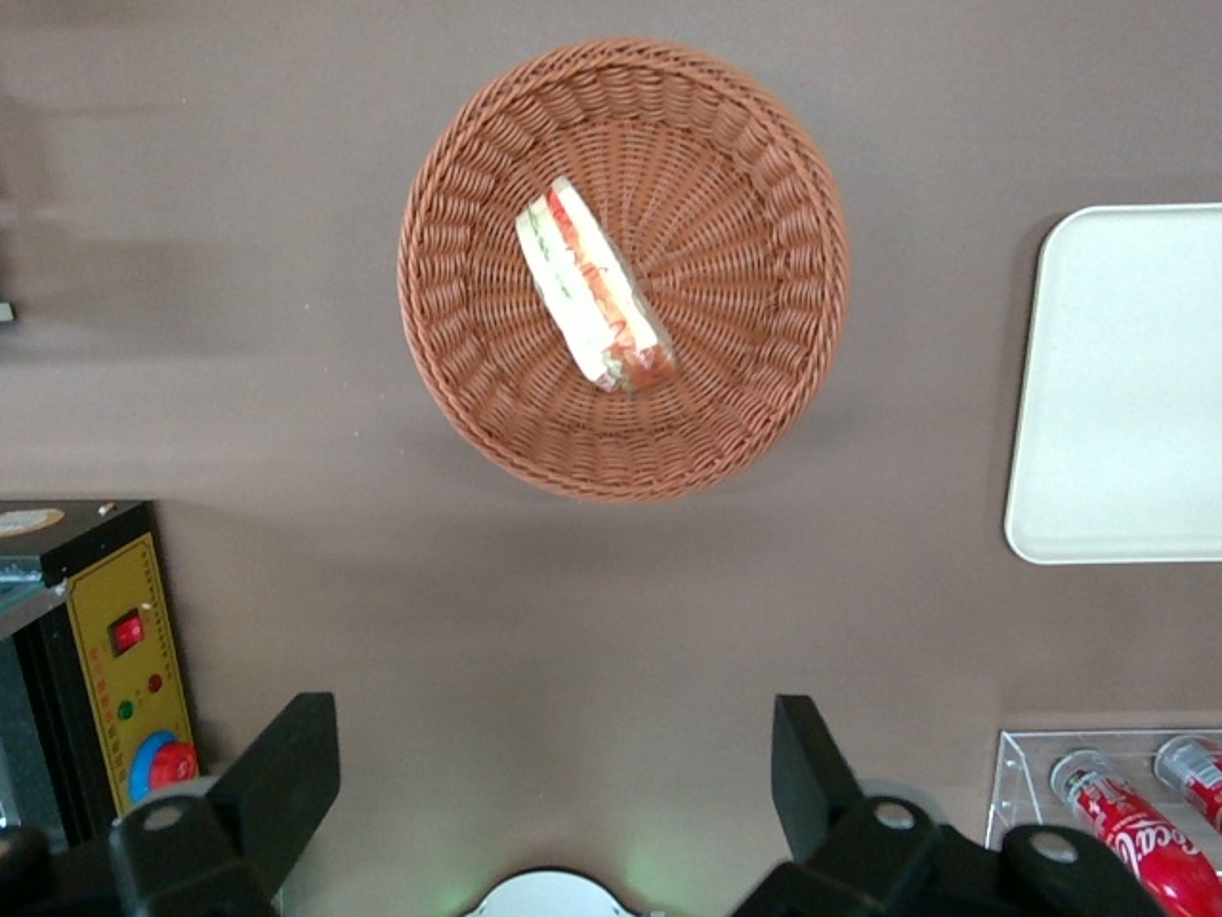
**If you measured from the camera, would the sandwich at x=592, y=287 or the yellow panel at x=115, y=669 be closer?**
In the comparison between the sandwich at x=592, y=287 and the yellow panel at x=115, y=669, the closer to the camera is the sandwich.

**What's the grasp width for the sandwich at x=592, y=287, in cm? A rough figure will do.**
The sandwich at x=592, y=287 is roughly 5 centimetres across.

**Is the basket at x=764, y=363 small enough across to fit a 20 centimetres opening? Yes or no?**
no

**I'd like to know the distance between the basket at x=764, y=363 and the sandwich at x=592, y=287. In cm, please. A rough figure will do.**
Taking depth into account, the basket at x=764, y=363 and the sandwich at x=592, y=287 are 15 centimetres apart.

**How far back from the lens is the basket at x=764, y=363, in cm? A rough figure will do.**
The z-distance from the camera to the basket at x=764, y=363 is 52 centimetres.

